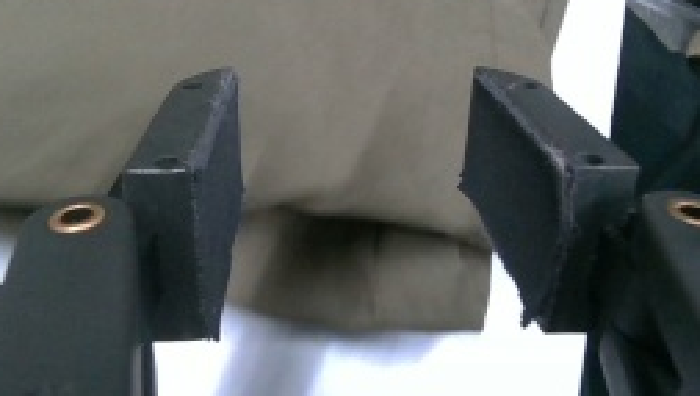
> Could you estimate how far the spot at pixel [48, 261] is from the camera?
Somewhere near 6.5 centimeters.
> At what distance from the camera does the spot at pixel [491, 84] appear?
10.6 centimeters from the camera.
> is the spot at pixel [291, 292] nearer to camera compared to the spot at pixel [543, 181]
no
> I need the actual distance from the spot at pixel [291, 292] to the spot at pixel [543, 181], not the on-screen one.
approx 6.9 centimeters
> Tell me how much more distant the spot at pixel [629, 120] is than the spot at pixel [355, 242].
16.2 centimeters behind.
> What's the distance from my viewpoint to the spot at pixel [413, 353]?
That's 13.9 centimeters.
